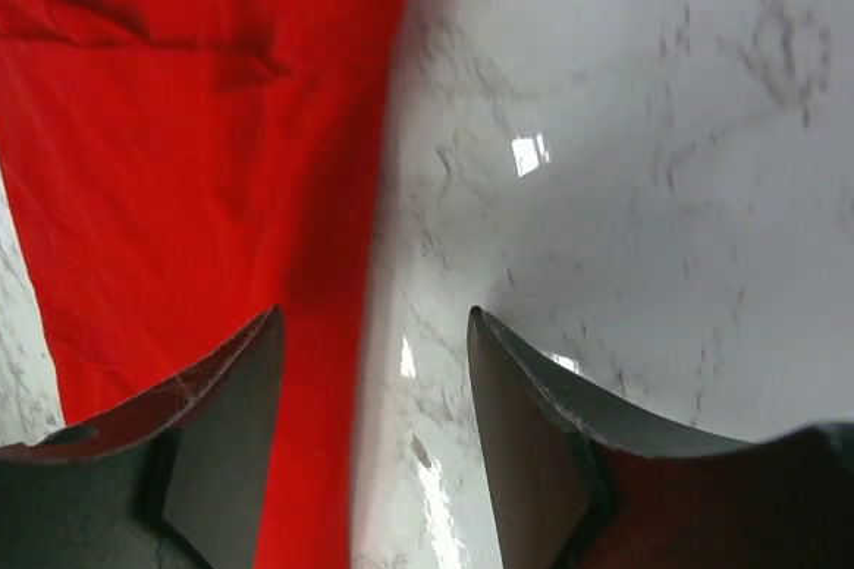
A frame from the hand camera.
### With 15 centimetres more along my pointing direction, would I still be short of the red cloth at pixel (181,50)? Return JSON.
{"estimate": false}

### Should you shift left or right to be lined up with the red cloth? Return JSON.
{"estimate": "left"}

